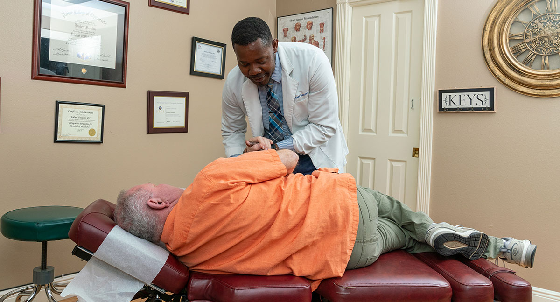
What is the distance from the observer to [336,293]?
4.57ft

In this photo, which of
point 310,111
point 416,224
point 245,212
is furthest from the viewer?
point 310,111

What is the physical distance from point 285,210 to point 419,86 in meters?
2.04

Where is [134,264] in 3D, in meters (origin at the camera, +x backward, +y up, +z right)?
(-1.37, -0.40, -0.51)

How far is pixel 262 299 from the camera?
53.1 inches

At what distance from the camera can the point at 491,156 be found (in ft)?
9.00

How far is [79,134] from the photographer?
2445mm

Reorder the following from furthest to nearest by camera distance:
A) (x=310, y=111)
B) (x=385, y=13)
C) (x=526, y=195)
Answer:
(x=385, y=13) → (x=526, y=195) → (x=310, y=111)

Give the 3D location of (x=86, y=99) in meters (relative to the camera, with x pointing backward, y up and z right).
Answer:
(-2.47, 0.33, -1.23)

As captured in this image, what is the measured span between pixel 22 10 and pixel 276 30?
2142mm

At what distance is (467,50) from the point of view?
9.18 feet

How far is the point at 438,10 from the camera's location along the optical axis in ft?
9.56

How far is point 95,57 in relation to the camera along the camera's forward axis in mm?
2496

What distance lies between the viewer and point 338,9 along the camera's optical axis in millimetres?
3361

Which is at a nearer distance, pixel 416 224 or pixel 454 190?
pixel 416 224

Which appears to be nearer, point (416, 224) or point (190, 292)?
point (190, 292)

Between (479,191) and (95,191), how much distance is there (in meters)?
2.65

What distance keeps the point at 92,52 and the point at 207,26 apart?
955mm

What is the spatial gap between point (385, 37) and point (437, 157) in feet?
3.49

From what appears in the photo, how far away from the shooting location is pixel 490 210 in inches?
108

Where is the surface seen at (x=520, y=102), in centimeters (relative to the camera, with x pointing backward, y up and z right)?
(-262, 32, 161)

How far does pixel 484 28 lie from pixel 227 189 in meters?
2.31

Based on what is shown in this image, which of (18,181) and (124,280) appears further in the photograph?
(18,181)
